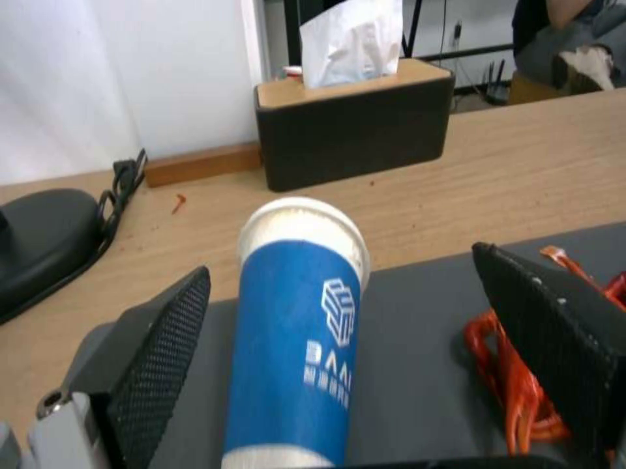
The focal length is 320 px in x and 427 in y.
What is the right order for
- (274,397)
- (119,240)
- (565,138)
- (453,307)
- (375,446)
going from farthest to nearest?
(565,138)
(119,240)
(453,307)
(375,446)
(274,397)

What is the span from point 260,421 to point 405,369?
0.400ft

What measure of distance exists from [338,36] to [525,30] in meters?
1.709

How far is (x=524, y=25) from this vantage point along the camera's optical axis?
1581mm

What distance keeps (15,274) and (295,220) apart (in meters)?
0.284

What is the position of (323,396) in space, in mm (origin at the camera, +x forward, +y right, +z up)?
(150, 5, -56)

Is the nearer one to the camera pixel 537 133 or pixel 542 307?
pixel 542 307

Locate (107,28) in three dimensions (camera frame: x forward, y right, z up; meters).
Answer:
(0.344, -0.223, 0.173)

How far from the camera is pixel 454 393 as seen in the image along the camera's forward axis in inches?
8.30

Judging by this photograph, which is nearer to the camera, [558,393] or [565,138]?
[558,393]

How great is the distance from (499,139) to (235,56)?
0.367 metres

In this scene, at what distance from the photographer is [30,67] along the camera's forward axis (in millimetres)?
376

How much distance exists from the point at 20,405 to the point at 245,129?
0.304 m

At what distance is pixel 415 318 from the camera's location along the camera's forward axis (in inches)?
10.03

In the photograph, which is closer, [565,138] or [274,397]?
[274,397]

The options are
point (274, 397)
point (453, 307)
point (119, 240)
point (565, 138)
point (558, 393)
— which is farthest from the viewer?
point (565, 138)

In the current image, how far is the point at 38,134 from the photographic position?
0.410 meters

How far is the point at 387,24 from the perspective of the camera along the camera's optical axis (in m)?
0.368

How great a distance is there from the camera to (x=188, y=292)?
0.104m

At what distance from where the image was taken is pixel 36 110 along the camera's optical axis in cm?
39.6

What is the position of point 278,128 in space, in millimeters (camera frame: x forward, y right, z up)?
(346, -36, 90)

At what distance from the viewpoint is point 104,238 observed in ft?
1.151
